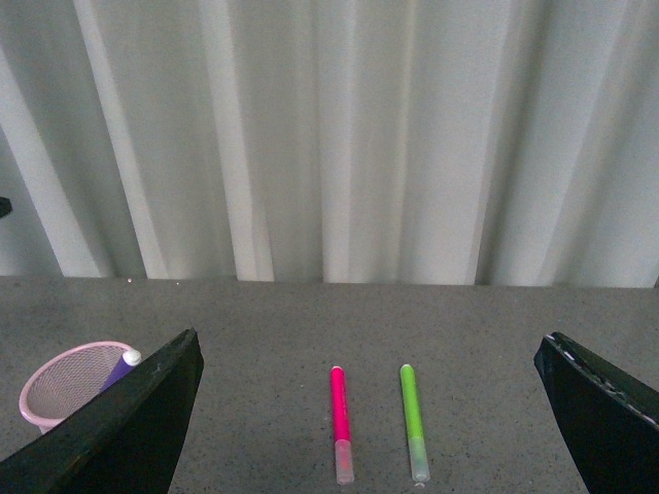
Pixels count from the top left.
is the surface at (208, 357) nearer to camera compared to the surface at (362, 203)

Yes

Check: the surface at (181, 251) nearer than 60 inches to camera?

Yes

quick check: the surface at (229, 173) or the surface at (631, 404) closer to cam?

surface at (631, 404)

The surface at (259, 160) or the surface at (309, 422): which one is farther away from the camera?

surface at (259, 160)

